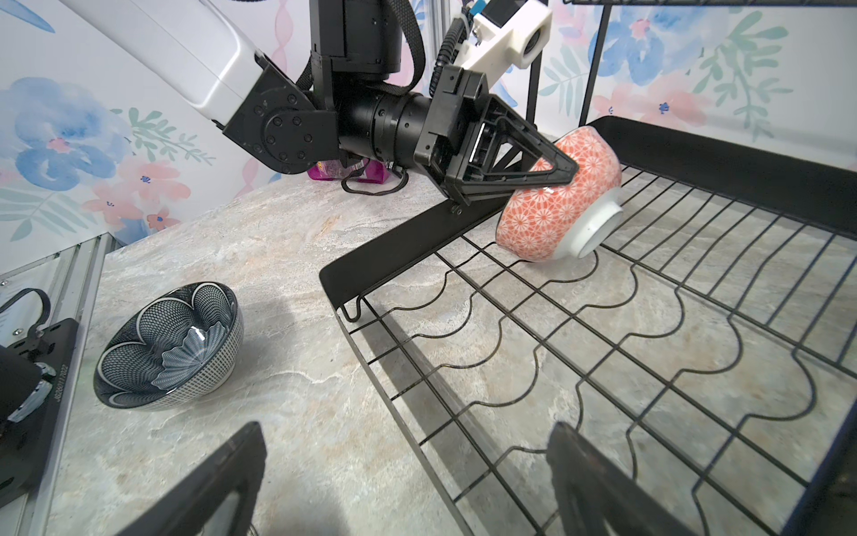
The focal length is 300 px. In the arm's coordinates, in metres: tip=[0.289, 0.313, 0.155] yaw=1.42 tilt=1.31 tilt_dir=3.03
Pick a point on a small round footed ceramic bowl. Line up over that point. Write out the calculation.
Small round footed ceramic bowl: pixel (555, 222)
Where the gripper would land: (439, 532)
Offset right in the picture ≈ 0.105 m
Offset up in the picture ≈ 0.157 m
Picture right, in the arm's axes = (cos(yaw), sin(yaw)) = (cos(1.42), sin(1.42)) = (0.150, 0.989)
Picture up, in the arm's axes = (-sin(yaw), cos(yaw)) = (-0.989, 0.150)
Move = offset right × picture right + offset up × picture up = 0.105 × (0.150, 0.989) + 0.157 × (-0.989, 0.150) = (-0.140, 0.127) m
Goal = tip + move = (0.289, 0.313) + (-0.140, 0.127) = (0.149, 0.440) m
Distance to move = √((-0.140)² + 0.127²) = 0.189 m
Lined up before the move (within 0.02 m)? 0.189 ≥ 0.02, so no
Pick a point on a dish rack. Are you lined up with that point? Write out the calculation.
Dish rack: pixel (680, 341)
Where the gripper would land: (439, 532)
Offset right in the picture ≈ 0.200 m
Offset up in the picture ≈ 0.107 m
Picture right, in the arm's axes = (cos(yaw), sin(yaw)) = (cos(1.42), sin(1.42)) = (0.150, 0.989)
Picture up, in the arm's axes = (-sin(yaw), cos(yaw)) = (-0.989, 0.150)
Move = offset right × picture right + offset up × picture up = 0.200 × (0.150, 0.989) + 0.107 × (-0.989, 0.150) = (-0.076, 0.214) m
Goal = tip + move = (0.289, 0.313) + (-0.076, 0.214) = (0.213, 0.527) m
Distance to move = √((-0.076)² + 0.214²) = 0.227 m
Lined up (within 0.02 m)? 0.227 ≥ 0.02, so no
